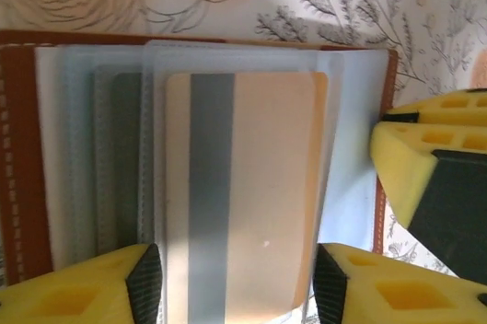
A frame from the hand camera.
**Question:** If I want the fingers aimed exactly at the gold card near column 246, row 202, how do I shift them without going forward, in centimetres? Just the number. Positive means right and up.
**Answer:** (0.3, 0.7)

**Question:** The card holder near column 20, row 156 - up or down from the tool axis in the wrist image?
**Answer:** up

**Question:** Quick one: depth of the card holder near column 20, row 156, in centimetres? Just the number.
**Answer:** 7.9

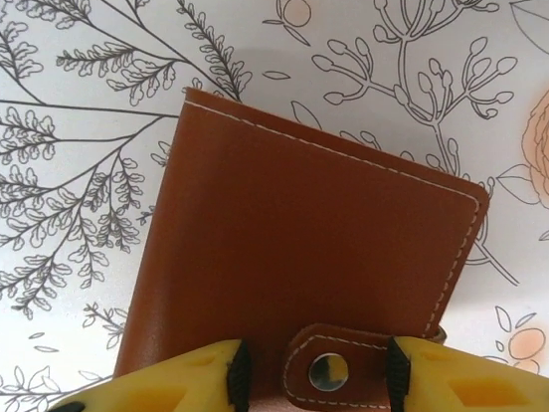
**Question:** If I want the fingers aimed exactly at the card holder near column 301, row 238, how do I shift them without going forward, in centimetres? Just the number. Use signs: + is right and up.
**Answer:** (-0.4, 3.1)

**Question:** Quick one: depth of the card holder near column 301, row 238, in centimetres? Just the number.
**Answer:** 8.3

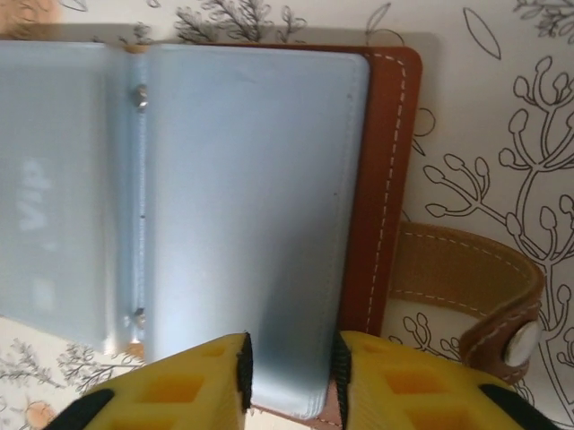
**Question:** If I want the fingers aimed exactly at the card holder near column 390, row 161, how do I shift them without going forward, in centimetres? Just the number. Count right and up as positive.
**Answer:** (2.3, 4.7)

**Question:** Quick one: depth of the card holder near column 390, row 161, in centimetres? Just the number.
**Answer:** 8.5

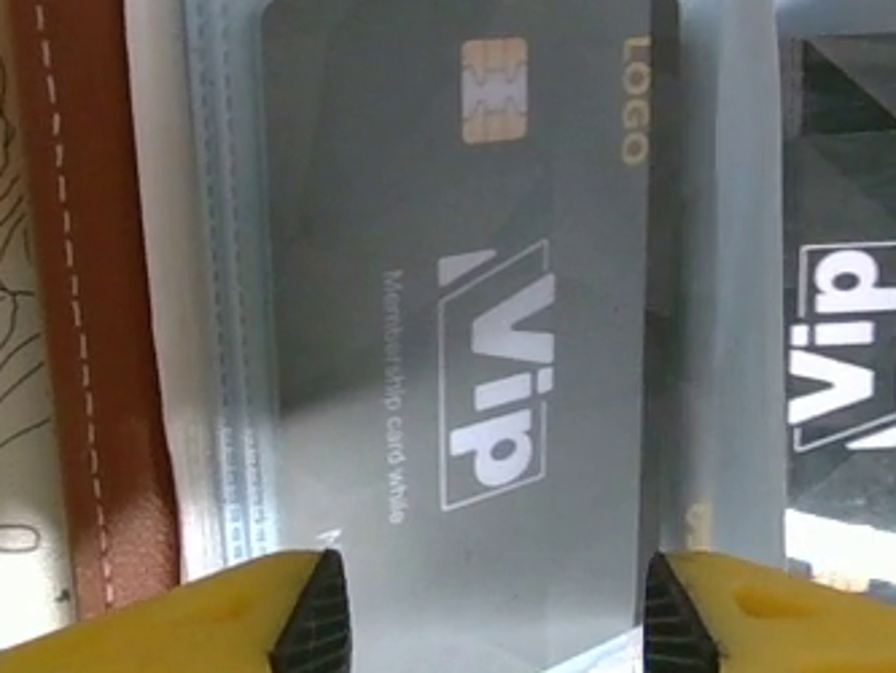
**Question:** If I want the fingers aimed exactly at the open card holder near column 92, row 240, how do I shift them without going forward, in centimetres? Just the number. Use signs: + is right and up.
**Answer:** (-3.8, 2.7)

**Question:** Quick one: depth of the open card holder near column 92, row 240, in centimetres? Just the number.
**Answer:** 9.8

